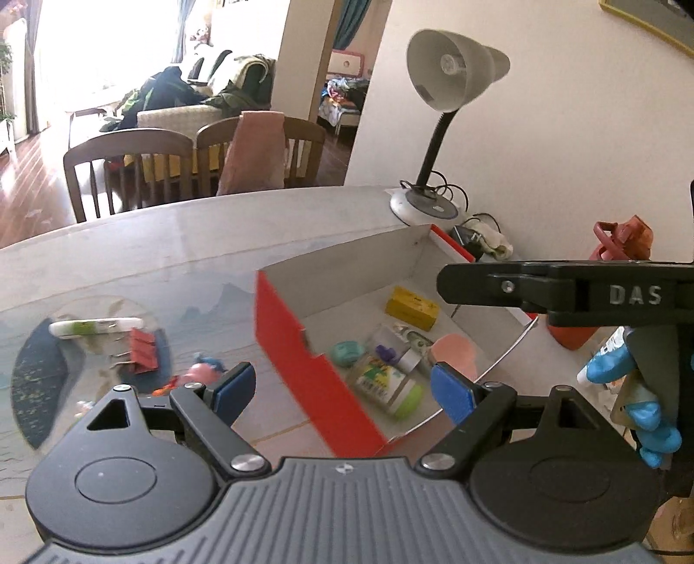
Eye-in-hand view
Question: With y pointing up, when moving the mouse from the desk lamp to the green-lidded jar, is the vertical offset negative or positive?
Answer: Negative.

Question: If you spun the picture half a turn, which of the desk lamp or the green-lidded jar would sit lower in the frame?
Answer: The desk lamp.

